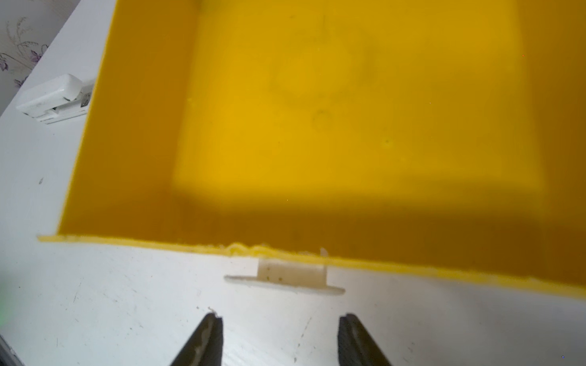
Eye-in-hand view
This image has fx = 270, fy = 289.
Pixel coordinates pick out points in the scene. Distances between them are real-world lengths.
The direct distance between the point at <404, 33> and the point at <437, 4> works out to 1.9 cm.
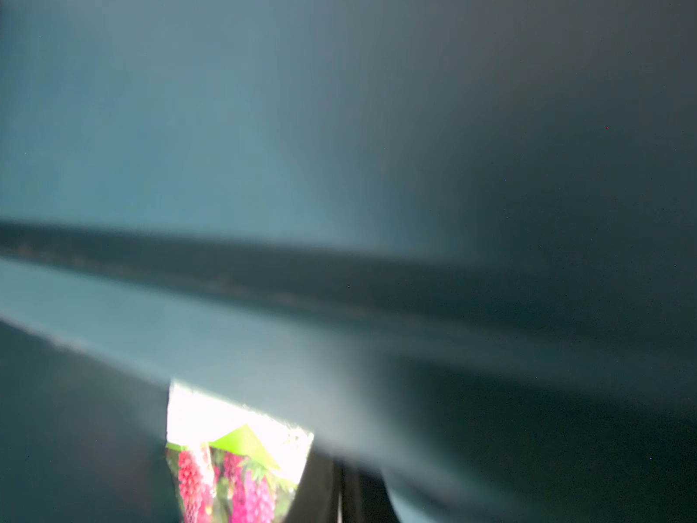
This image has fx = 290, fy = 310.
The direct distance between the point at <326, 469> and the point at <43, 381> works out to 9.1 cm.
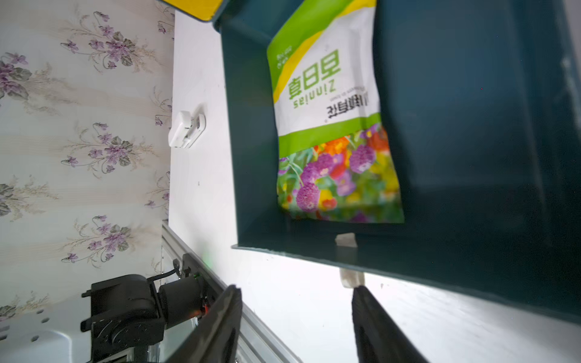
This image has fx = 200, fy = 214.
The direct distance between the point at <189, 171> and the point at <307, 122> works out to 33.5 cm.
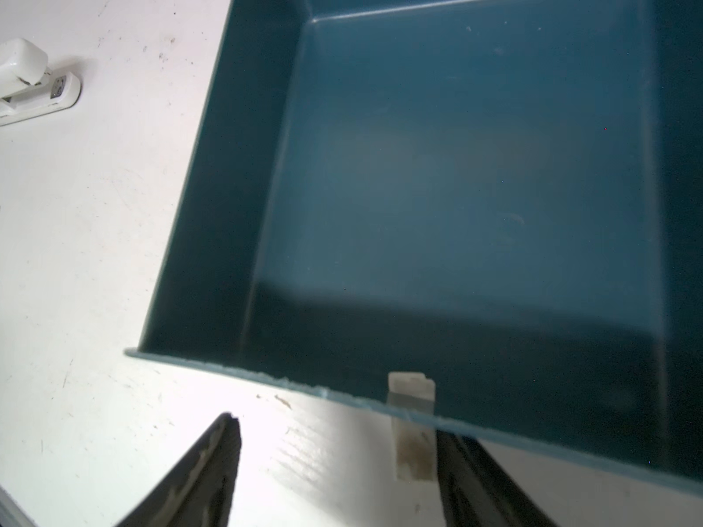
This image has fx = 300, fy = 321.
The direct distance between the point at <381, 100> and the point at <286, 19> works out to 6.8 cm.
